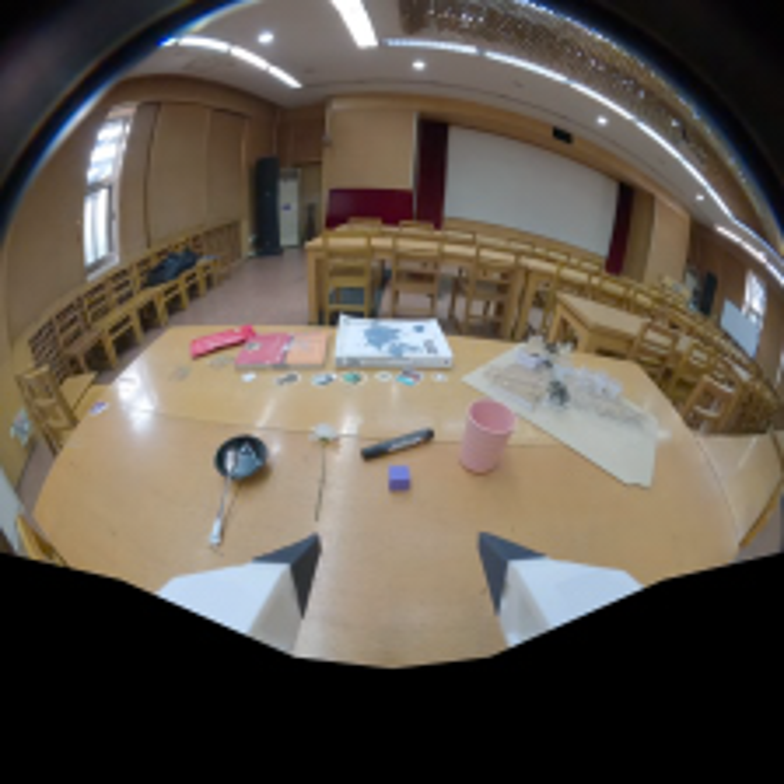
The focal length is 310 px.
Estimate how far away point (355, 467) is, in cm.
48.8
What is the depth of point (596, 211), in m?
4.82
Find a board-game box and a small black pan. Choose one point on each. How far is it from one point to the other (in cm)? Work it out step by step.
Board-game box: at (393, 341), depth ≈ 78.6 cm
Small black pan: at (239, 463), depth ≈ 44.9 cm
Gap in the image plane ≈ 35.7 cm
Depth gap = 78.6 − 44.9 = 33.7 cm
Distance = √(gap in the image plane² + depth gap²) = √(35.7² + 33.7²) = 49.1 cm
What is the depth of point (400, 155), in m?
4.39
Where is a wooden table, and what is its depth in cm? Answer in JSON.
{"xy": [159, 474], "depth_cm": 41.5}
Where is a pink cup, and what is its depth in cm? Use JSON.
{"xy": [488, 435], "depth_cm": 43.4}
